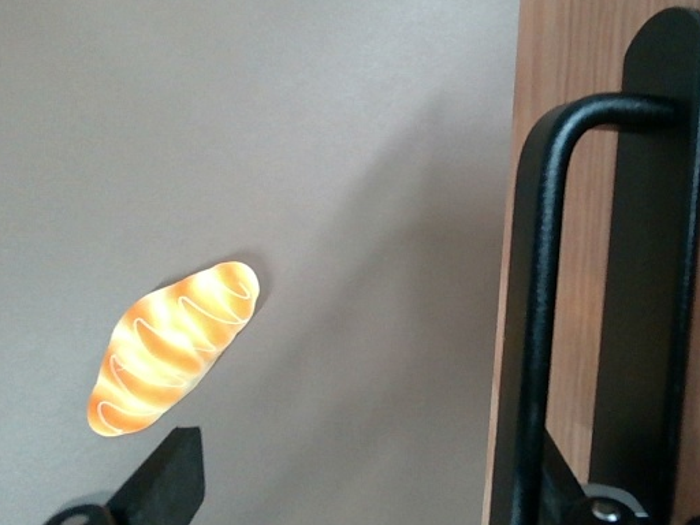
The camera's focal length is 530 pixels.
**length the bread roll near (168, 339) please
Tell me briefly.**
The true length of the bread roll near (168, 339), not its pixel size, is 13.2 centimeters.

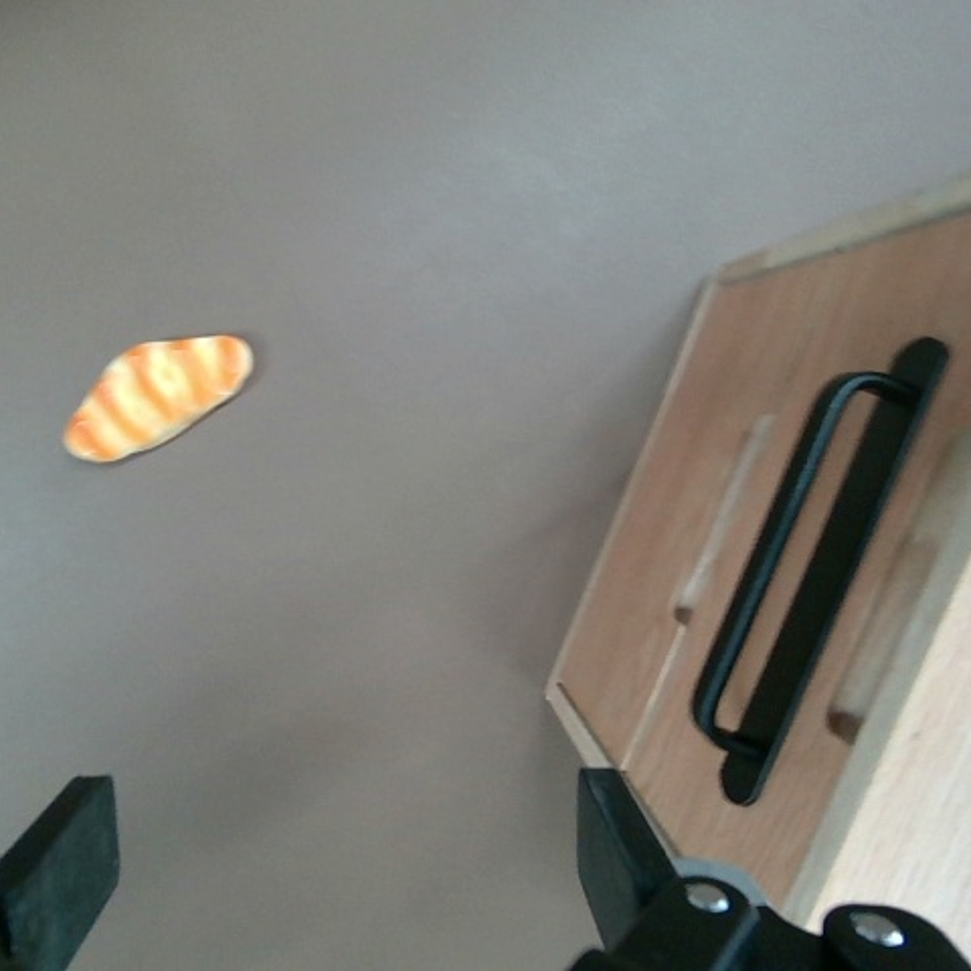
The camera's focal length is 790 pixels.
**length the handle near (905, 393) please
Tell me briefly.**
The true length of the handle near (905, 393), not its pixel size, is 16.4 centimeters.

